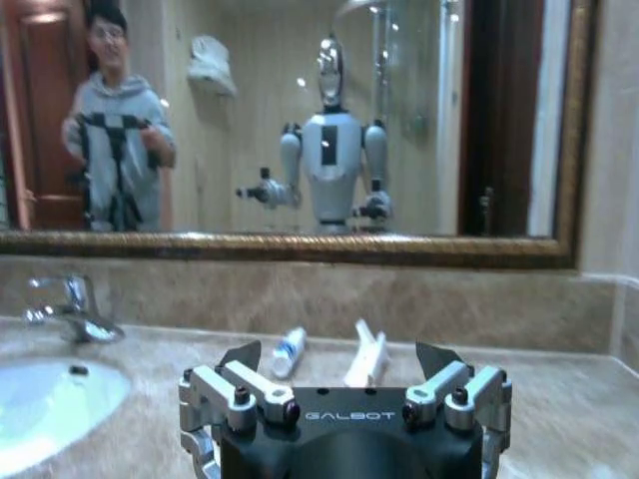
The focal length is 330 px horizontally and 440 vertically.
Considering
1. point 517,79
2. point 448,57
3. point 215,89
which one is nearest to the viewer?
point 517,79

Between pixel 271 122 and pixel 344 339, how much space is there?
2.14 m

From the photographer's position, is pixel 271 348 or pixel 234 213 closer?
pixel 271 348

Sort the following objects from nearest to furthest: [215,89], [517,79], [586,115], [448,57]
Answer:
1. [586,115]
2. [517,79]
3. [448,57]
4. [215,89]

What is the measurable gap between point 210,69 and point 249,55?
1.833 feet

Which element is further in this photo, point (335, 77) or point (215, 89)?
point (215, 89)

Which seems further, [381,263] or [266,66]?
[266,66]

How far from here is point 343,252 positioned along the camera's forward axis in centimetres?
68.9

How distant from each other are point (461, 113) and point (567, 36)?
2.940 ft

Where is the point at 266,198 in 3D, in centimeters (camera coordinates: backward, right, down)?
(-127.1, -22.3, -14.0)

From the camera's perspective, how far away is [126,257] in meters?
0.79

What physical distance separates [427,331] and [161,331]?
2.005 feet

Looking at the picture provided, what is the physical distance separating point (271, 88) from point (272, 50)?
218 millimetres

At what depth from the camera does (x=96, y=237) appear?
0.78m

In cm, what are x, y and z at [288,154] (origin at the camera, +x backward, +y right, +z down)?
(-141.6, -15.3, -30.0)

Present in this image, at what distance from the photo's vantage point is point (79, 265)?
2.636 feet

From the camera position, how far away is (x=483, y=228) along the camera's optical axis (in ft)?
4.23

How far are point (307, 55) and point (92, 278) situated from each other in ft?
7.03

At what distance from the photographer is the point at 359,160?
53.78 inches

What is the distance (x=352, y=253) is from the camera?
687 millimetres

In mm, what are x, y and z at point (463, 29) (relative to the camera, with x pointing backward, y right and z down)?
(-1399, 612, -705)

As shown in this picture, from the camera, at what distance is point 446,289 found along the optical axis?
26.44 inches

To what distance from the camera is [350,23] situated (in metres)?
2.08
